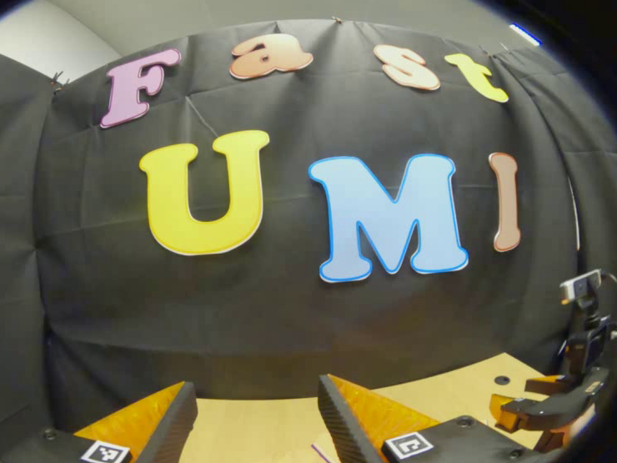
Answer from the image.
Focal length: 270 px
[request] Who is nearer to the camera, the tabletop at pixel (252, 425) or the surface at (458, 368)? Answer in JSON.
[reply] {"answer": "tabletop at pixel (252, 425)"}
